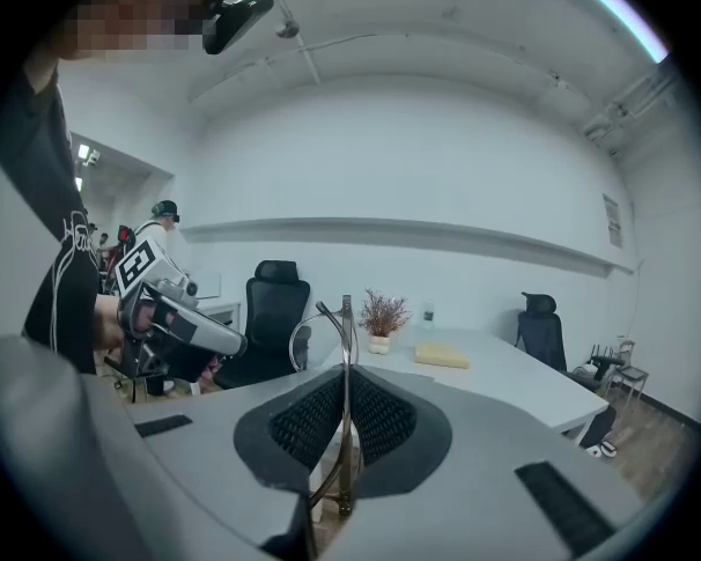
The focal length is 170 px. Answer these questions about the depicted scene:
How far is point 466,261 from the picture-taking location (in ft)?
3.919

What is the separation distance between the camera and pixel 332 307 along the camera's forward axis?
1.376 m

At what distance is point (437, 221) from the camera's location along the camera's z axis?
3.569ft

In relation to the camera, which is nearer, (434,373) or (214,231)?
(434,373)

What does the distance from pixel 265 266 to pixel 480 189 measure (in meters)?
1.769

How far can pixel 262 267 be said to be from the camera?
1.318m

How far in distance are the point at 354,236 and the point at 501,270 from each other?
1.221 metres

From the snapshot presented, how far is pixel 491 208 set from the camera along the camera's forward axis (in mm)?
1013

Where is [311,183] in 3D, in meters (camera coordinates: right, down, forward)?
(-0.304, -0.765, 1.250)

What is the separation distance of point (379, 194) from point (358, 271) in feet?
1.925

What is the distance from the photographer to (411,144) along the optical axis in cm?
110.8

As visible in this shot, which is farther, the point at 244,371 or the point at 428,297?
the point at 428,297

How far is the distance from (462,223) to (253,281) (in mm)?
1646

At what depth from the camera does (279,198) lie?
1.303m

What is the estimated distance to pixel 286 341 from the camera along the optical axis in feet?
4.147

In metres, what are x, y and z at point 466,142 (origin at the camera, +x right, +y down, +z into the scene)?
(0.937, -1.107, 1.027)

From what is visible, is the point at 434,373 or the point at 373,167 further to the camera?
the point at 373,167

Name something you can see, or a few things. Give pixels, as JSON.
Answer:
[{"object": "glasses", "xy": [336, 324]}]
